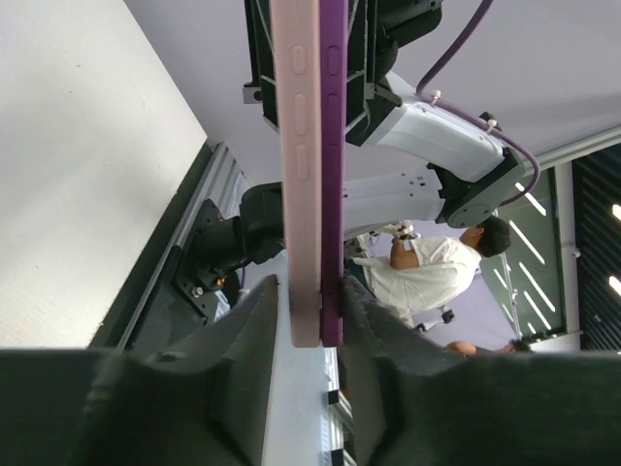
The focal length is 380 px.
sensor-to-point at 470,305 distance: 374.5 centimeters
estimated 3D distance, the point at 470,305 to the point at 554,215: 136.1 centimeters
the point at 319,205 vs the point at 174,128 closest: the point at 319,205
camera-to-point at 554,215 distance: 396.8 centimeters
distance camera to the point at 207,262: 50.3 centimeters
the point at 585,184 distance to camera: 367.7 centimeters
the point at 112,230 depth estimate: 37.9 centimeters
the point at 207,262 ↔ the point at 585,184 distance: 427.4 centimeters
